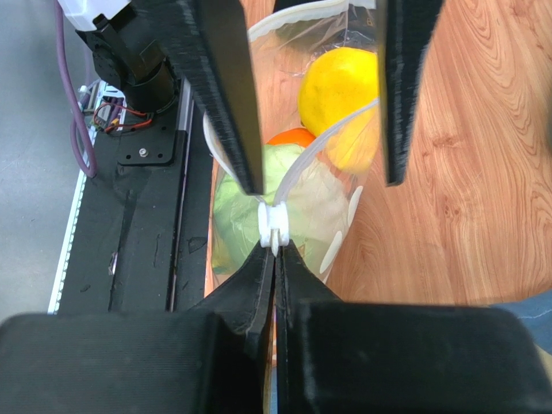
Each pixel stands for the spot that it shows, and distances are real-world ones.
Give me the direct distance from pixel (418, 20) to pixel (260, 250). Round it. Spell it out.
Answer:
three inches
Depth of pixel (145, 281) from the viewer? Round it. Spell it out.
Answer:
sixteen inches
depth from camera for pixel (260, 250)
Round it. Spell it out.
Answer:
five inches
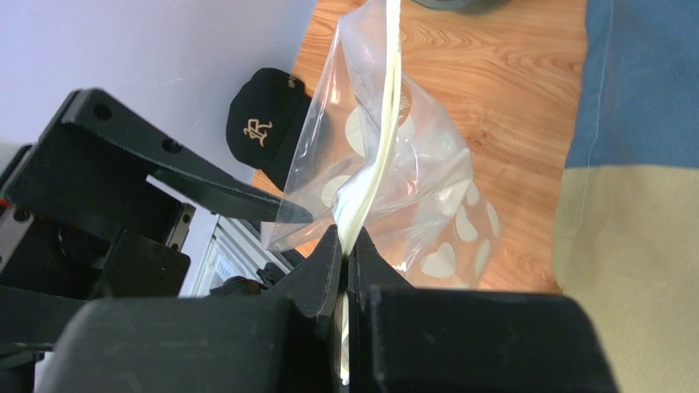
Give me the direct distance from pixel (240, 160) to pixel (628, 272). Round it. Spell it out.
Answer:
twenty-three inches
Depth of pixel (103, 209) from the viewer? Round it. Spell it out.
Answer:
seven inches
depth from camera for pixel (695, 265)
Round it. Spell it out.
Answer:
seven inches
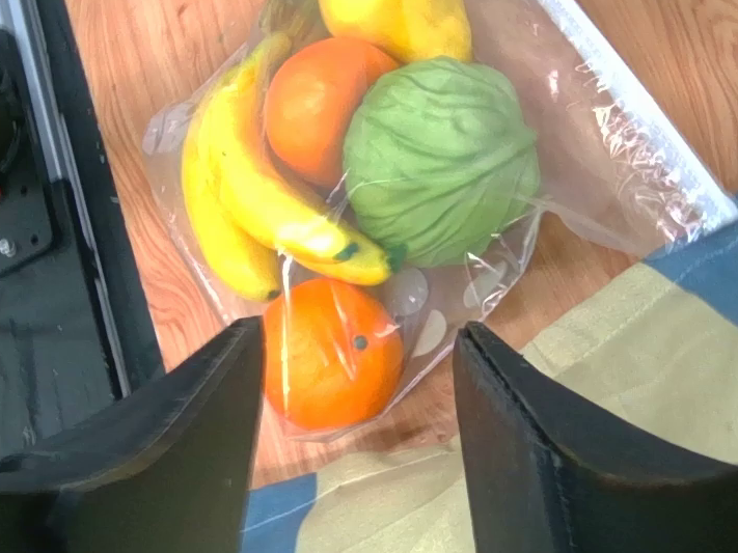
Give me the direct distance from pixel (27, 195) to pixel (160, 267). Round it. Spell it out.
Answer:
five inches
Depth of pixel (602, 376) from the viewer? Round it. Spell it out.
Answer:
ten inches
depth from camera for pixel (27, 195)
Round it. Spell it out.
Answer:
eighteen inches
